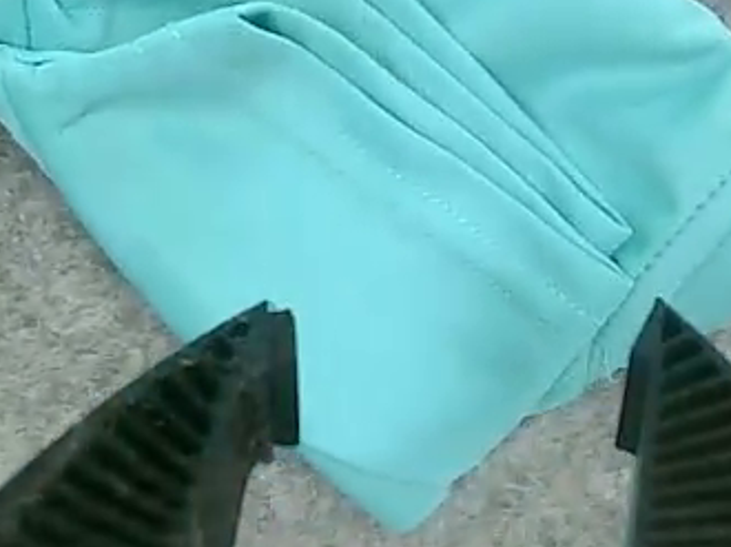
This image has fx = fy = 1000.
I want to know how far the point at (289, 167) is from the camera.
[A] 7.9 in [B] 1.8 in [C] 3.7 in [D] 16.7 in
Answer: A
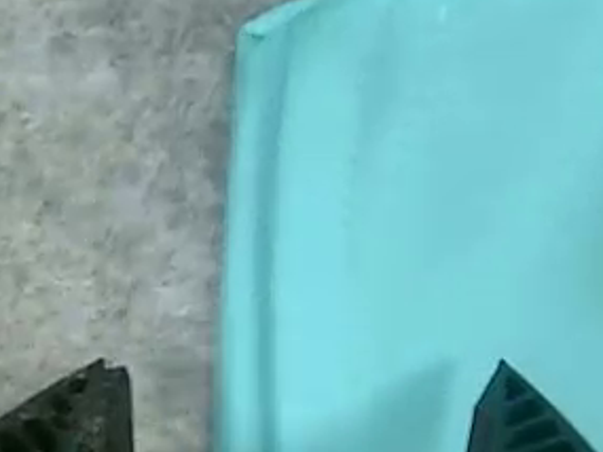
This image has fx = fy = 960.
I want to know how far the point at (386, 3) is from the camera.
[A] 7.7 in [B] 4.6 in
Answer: B
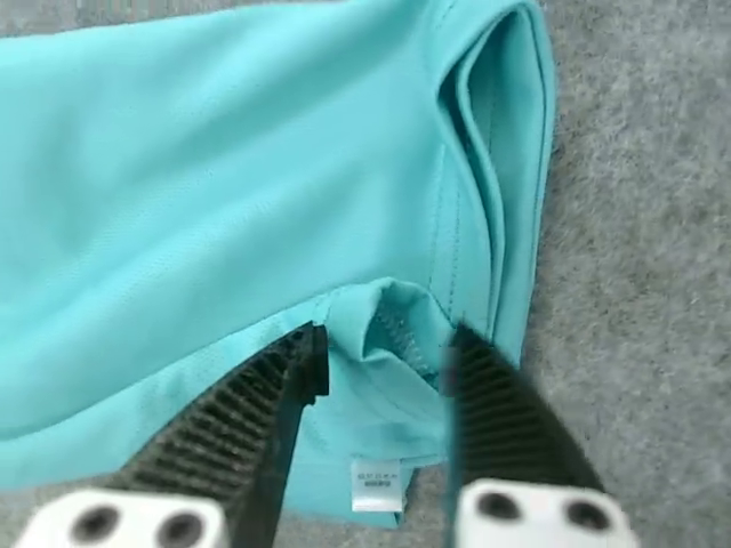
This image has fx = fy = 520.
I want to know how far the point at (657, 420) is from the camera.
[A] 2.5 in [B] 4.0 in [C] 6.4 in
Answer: C
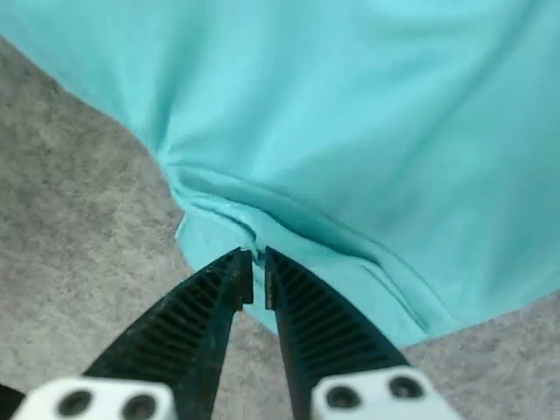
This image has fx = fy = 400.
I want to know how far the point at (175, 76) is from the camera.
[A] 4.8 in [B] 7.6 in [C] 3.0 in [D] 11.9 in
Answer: A
